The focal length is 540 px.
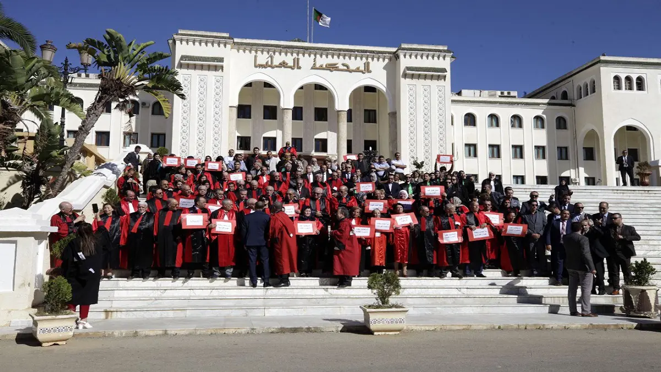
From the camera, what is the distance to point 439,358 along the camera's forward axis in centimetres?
636

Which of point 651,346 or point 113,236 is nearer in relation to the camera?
point 651,346

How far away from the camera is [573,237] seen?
9.54 m

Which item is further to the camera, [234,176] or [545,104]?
[545,104]

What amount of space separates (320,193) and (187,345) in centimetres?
601

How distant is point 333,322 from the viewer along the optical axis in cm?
841

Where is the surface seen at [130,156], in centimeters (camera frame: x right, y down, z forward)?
(-639, -95, 1709)

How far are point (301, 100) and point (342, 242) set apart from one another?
23015 mm

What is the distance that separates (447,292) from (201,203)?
5.21 meters

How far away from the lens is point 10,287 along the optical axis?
7.84 m

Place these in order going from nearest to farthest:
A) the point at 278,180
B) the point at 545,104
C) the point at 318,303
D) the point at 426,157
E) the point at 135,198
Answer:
the point at 318,303 < the point at 135,198 < the point at 278,180 < the point at 426,157 < the point at 545,104

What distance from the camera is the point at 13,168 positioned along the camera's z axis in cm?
1463

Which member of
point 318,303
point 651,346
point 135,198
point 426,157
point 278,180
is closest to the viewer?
point 651,346

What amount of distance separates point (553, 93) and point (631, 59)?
6259 mm

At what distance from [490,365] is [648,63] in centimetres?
3437

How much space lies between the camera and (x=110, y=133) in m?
32.8

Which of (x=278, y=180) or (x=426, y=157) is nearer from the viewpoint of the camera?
(x=278, y=180)

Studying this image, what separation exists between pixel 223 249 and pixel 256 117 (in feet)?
72.5

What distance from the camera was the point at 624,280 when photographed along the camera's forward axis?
10.0 metres

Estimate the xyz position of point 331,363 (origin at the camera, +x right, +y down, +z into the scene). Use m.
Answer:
(0.01, 2.01, 6.06)

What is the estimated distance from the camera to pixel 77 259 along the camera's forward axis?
301 inches

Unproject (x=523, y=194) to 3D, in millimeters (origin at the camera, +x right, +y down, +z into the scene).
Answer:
(7289, 333, 20234)

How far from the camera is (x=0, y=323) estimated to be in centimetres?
769
